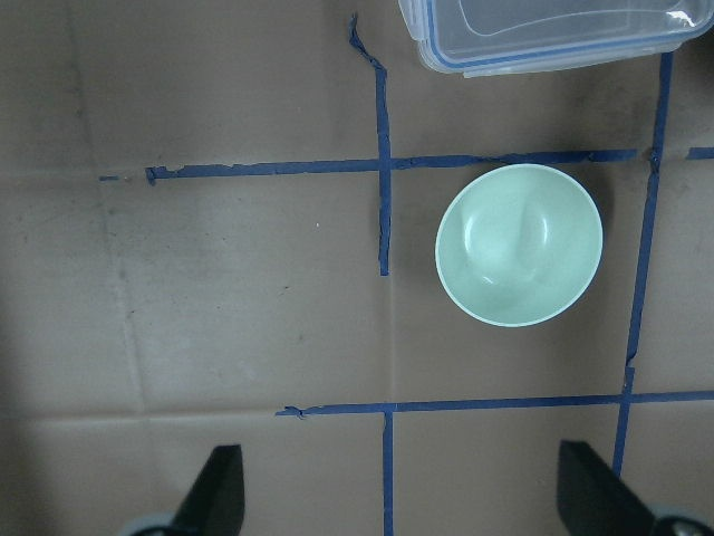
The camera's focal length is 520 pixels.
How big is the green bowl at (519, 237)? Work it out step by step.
Real size ≈ 13.1 cm
Edge pixels: (435, 245), (601, 245)
Size in pixels = 601 - 435 = 166 px
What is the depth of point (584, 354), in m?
0.495
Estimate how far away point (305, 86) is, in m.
0.426
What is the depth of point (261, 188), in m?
0.448
